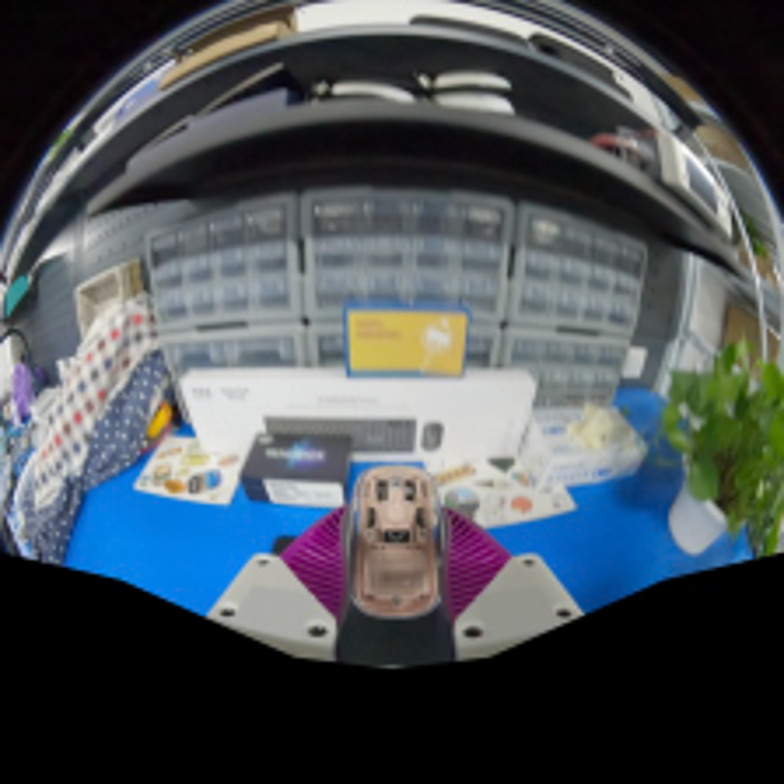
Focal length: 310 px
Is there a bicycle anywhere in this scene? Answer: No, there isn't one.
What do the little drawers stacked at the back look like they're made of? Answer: Clear and grey plastic
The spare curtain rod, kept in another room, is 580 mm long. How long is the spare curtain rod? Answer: 580 mm
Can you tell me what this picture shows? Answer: A fisheye view from a gripper of a blue work surface with boxes, sticker sheets, bunched fabric and a potted plant, with storage drawers and a shelf behind.
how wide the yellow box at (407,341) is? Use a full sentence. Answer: The breadth of the yellow box at (407,341) is about 8.0 centimeters.
